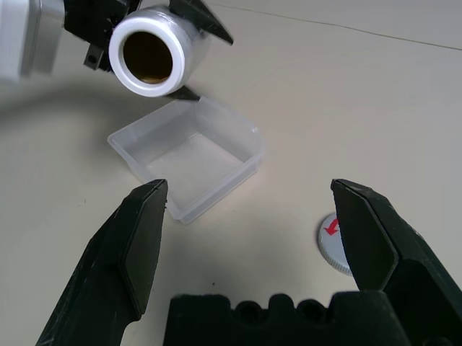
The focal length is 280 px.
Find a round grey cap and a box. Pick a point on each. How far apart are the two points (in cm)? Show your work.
Round grey cap: pixel (333, 245), depth ~ 19.3 cm
Box: pixel (192, 155), depth ~ 28.6 cm
Difference across the image ~ 12.7 cm
Depth difference = 28.6 - 19.3 = 9.3 cm
Straight-line distance = sqrt(difference across the image**2 + depth difference**2) = sqrt(12.7**2 + 9.3**2) = 15.7 cm
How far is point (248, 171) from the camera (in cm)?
24.9
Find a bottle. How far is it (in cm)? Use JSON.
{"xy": [147, 52], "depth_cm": 19.5}
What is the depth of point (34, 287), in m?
0.21
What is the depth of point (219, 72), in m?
0.38
